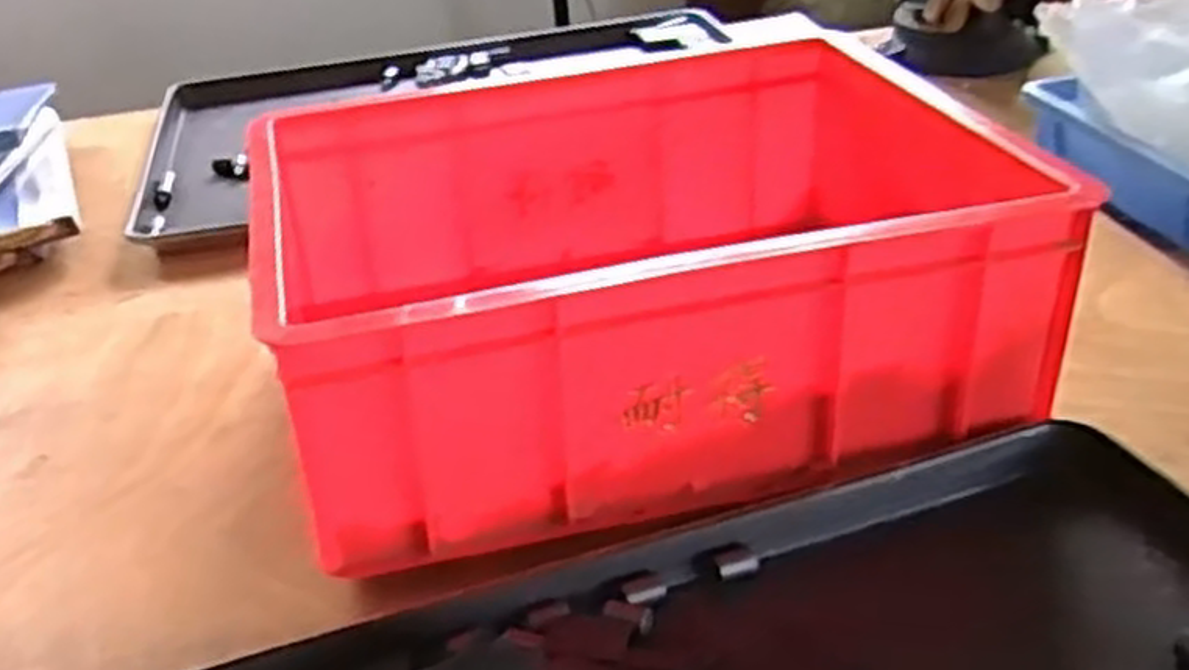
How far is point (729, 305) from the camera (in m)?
0.607
